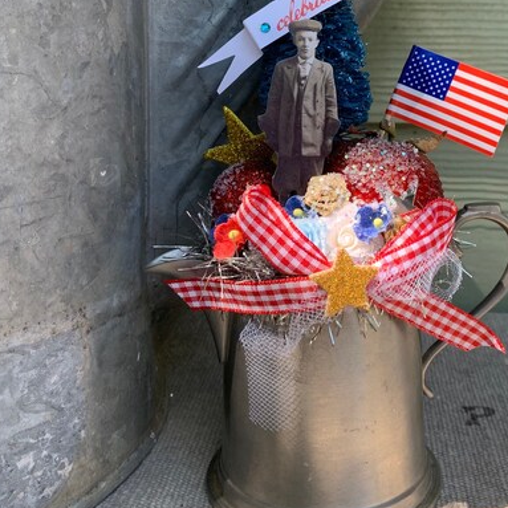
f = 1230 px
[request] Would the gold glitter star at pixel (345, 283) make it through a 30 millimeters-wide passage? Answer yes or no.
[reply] Yes
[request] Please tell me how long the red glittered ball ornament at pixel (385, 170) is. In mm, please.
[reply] 43 millimeters
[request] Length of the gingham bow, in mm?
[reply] 117 millimeters
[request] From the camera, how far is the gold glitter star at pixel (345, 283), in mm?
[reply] 422 millimeters
